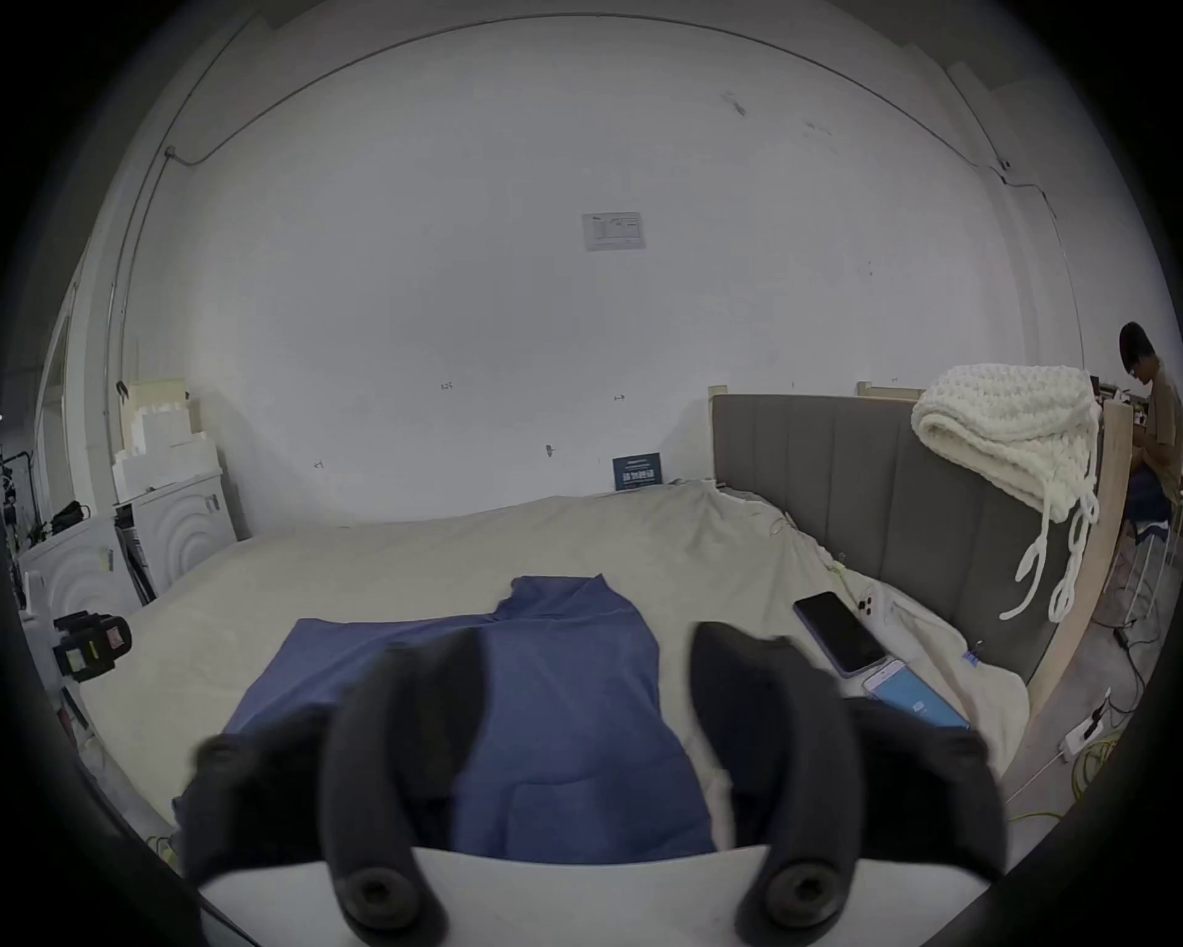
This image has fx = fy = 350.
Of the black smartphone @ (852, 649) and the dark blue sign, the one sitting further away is the dark blue sign.
